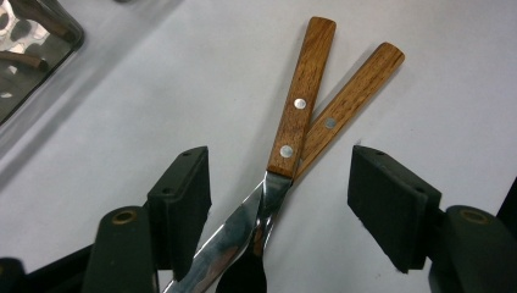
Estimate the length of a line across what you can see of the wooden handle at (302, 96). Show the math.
True span: about 1.3 cm
Edge pixels: (290, 93), (314, 100)
Span in the image = sqrt((314 - 290)^2 + (100 - 93)^2) = 25 px
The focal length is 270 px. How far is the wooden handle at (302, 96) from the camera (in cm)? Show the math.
Depth = focal length * true span / span in the image = 270 * 1.3 / 25 = 14.0 cm
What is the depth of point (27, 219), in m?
0.135
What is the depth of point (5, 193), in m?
0.138
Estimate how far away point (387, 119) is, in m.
0.151
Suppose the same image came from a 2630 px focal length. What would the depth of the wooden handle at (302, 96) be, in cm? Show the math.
Depth = focal length * true span / span in the image = 2630 * 1.3 / 25 = 136.8 cm
